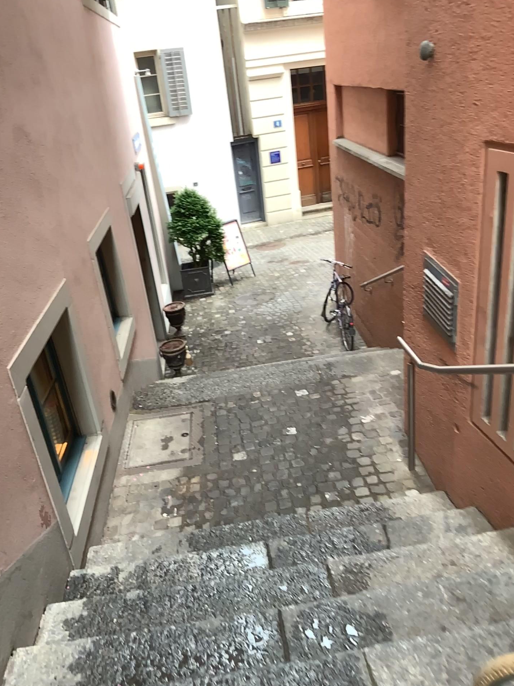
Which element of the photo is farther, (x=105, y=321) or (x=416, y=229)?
(x=105, y=321)

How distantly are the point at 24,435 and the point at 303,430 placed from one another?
235 cm

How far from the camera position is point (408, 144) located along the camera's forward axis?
3.23 meters

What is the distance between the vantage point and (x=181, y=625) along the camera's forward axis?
223 cm

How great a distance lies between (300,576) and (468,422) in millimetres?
1139

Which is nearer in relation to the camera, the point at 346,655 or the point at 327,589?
the point at 346,655

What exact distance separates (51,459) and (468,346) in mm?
2350

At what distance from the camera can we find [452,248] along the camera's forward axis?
276cm

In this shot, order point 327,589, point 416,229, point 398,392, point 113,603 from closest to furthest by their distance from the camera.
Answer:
point 327,589
point 113,603
point 416,229
point 398,392

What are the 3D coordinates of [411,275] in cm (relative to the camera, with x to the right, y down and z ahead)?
(88, -39, 331)

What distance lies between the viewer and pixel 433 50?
8.77ft

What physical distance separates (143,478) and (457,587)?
2.38m

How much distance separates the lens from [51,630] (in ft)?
7.55

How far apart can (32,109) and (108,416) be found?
2164 millimetres

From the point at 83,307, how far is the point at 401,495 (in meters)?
2.41

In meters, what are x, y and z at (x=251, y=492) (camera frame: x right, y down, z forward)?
(-0.03, 0.96, 3.74)

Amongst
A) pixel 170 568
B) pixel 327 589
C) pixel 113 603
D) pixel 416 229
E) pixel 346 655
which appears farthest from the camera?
pixel 416 229

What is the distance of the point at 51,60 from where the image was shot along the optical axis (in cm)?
405

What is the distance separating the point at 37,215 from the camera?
3198 mm

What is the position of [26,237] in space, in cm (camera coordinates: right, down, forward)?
(-119, -54, 298)

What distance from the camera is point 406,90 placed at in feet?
10.5

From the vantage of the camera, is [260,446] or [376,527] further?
[260,446]

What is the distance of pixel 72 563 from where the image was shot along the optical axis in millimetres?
3011
